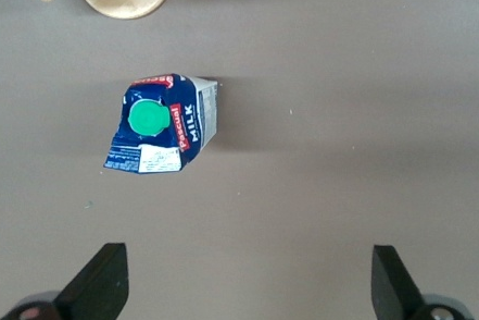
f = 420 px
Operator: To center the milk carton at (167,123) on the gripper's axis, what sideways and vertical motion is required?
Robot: 8.7 cm left, 3.2 cm up
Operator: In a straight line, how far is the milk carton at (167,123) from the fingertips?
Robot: 23.6 cm
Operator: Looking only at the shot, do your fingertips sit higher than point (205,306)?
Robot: yes
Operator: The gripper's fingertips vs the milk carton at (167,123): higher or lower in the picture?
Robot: lower
